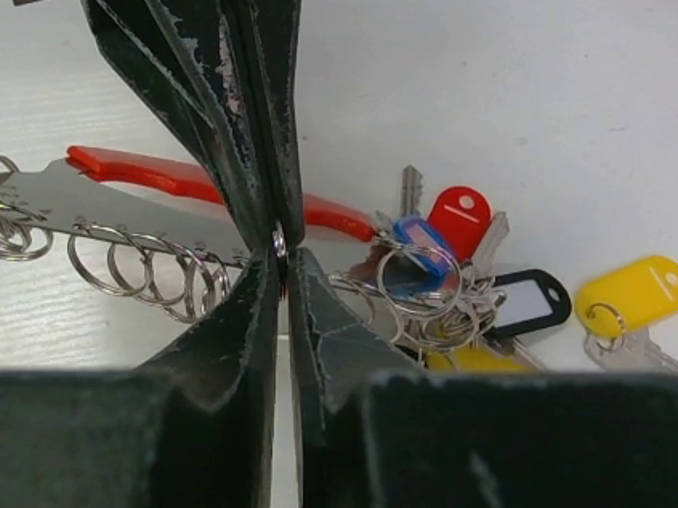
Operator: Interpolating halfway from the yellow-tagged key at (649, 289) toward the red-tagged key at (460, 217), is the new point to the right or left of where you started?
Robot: left
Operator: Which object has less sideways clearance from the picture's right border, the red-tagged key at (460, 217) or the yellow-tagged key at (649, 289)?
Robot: the yellow-tagged key
